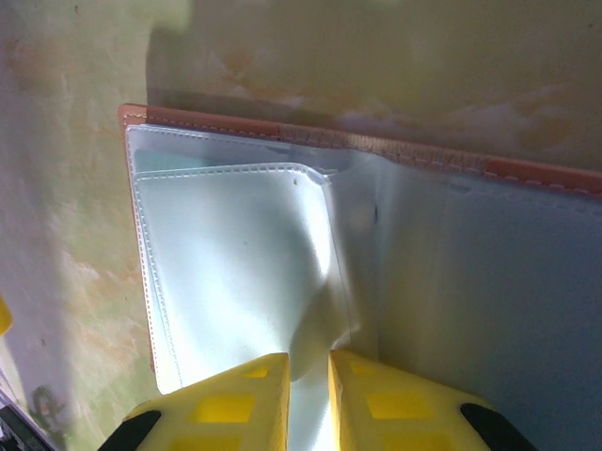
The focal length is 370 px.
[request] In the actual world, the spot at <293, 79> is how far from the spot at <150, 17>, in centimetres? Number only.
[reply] 5.1
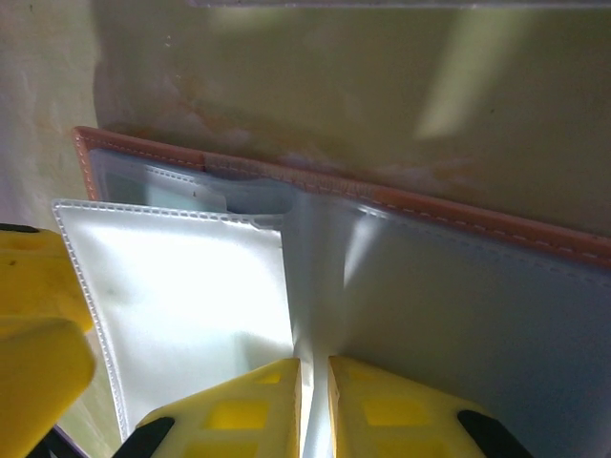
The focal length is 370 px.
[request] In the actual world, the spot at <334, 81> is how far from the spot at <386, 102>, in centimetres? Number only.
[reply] 1.1
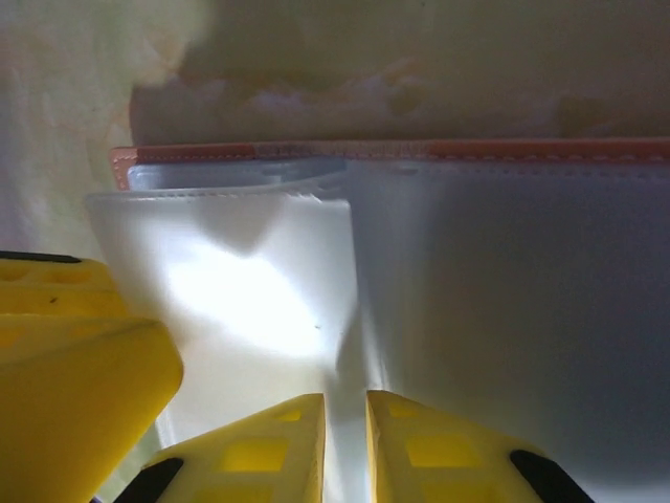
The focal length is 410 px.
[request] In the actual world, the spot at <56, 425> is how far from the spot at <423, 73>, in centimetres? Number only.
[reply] 8.3
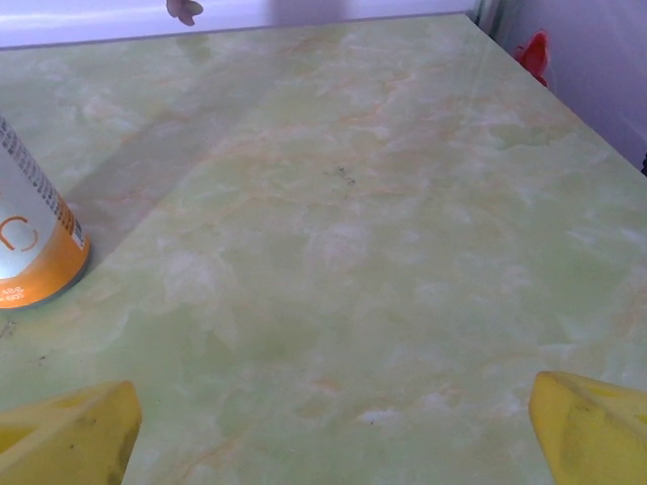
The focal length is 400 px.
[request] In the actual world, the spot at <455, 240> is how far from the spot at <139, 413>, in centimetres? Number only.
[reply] 16.8
